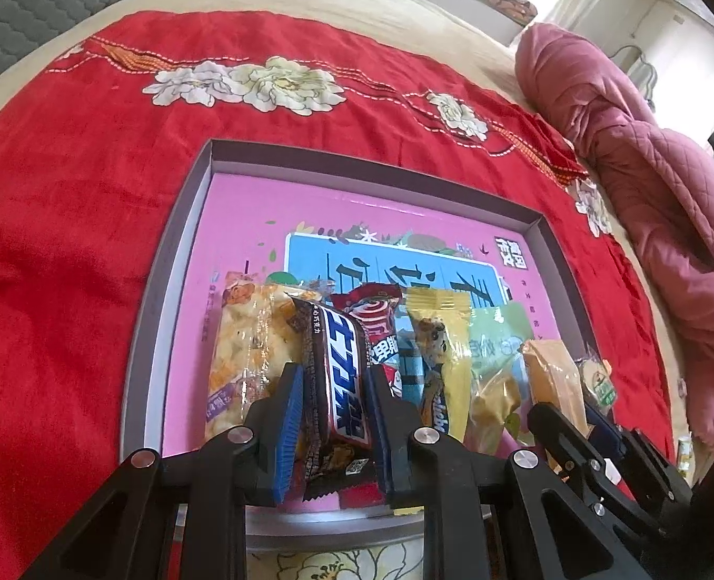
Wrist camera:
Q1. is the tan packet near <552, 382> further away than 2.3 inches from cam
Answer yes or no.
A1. yes

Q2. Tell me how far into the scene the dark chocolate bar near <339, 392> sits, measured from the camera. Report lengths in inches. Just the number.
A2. 4.4

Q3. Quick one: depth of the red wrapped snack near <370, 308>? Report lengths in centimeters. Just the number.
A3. 15.6

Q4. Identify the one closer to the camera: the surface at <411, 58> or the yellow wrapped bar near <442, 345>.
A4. yellow wrapped bar near <442, 345>

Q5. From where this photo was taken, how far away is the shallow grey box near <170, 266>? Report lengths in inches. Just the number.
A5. 5.8

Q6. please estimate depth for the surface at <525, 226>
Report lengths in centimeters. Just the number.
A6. 28.6

